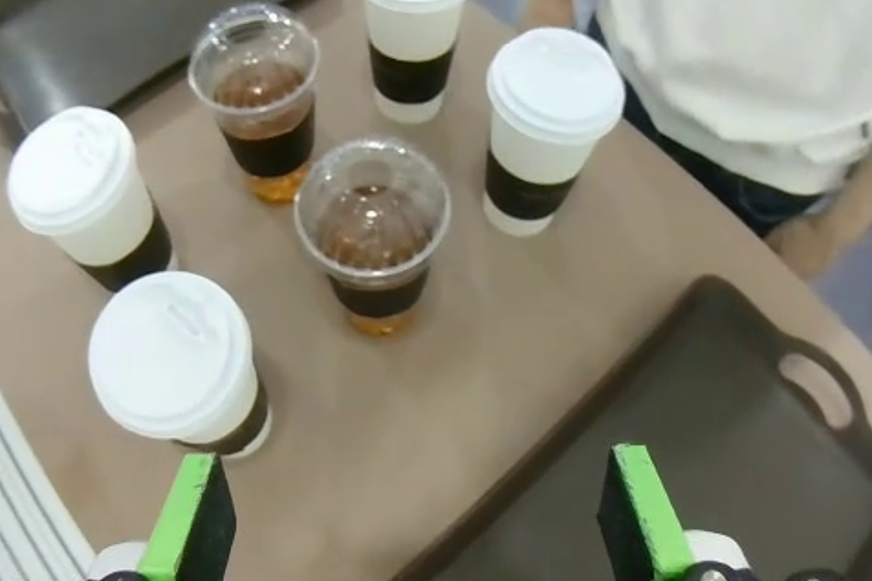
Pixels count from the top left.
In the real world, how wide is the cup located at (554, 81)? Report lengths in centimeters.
Something like 7.6 cm.

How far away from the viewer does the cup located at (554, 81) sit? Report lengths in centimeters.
40.5 cm or so.

